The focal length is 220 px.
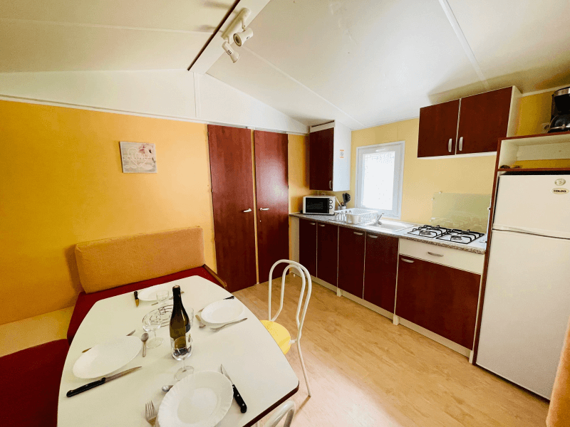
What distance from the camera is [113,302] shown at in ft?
4.57

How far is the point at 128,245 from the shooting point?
219 centimetres

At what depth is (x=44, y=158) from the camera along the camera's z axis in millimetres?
1867

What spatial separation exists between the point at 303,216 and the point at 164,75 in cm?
228

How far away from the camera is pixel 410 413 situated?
1.46m

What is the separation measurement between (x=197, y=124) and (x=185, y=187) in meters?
0.73

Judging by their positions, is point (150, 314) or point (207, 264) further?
point (207, 264)

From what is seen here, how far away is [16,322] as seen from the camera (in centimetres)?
186

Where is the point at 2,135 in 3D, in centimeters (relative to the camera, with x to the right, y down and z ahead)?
(-217, -60, 172)

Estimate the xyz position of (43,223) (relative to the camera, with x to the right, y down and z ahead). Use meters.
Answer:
(-2.06, 0.09, 1.91)

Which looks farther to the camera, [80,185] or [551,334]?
[80,185]

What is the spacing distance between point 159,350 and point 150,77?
8.00 ft

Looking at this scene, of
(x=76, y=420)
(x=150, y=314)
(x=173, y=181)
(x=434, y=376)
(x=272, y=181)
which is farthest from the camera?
(x=272, y=181)

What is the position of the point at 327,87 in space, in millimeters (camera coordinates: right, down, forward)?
(439, -1303, 2320)

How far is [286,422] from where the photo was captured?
27.8 inches

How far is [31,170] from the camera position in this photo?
5.99 feet

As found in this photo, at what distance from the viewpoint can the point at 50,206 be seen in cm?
192

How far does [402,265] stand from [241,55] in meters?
2.48

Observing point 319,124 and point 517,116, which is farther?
point 319,124

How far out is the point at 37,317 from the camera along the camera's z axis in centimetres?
192

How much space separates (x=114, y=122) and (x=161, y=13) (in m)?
1.16

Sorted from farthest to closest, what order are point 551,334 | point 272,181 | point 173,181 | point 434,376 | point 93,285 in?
1. point 272,181
2. point 173,181
3. point 93,285
4. point 434,376
5. point 551,334

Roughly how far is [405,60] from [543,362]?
7.60 feet
